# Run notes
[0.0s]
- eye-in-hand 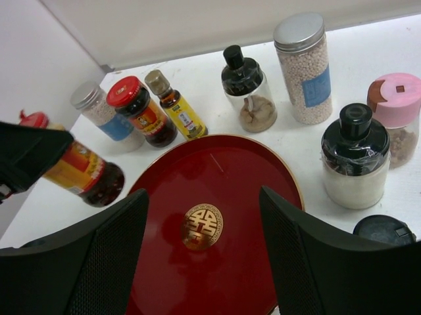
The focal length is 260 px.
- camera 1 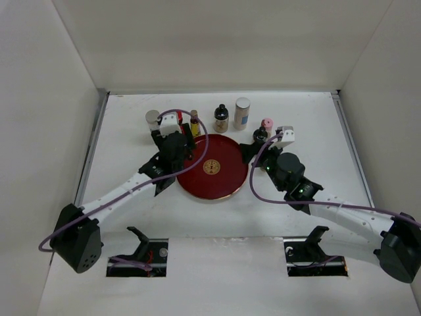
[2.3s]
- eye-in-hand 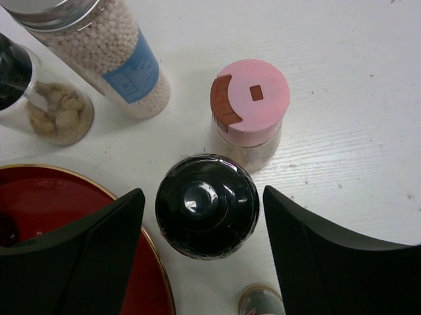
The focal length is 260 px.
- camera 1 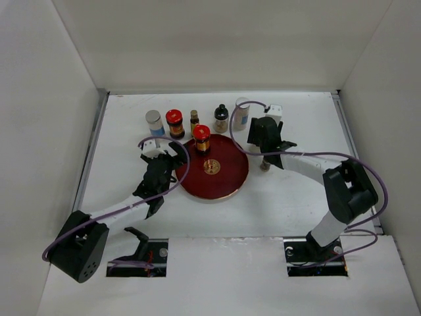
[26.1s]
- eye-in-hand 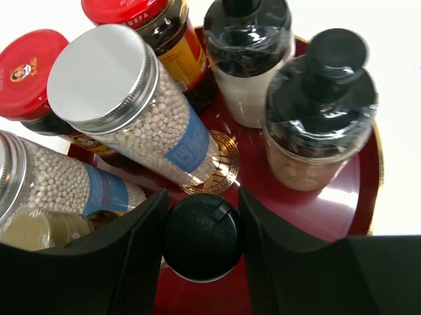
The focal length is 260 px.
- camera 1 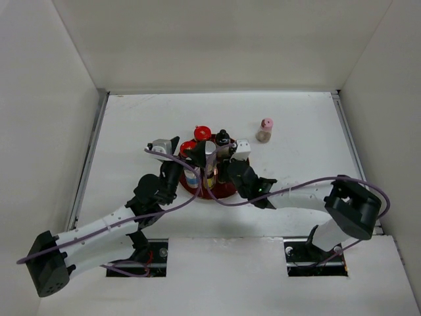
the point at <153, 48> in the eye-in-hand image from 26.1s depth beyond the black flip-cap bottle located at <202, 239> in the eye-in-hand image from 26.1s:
70mm.
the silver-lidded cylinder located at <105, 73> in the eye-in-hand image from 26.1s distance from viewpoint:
125mm.
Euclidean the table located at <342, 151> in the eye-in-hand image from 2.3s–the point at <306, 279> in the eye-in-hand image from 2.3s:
192mm.
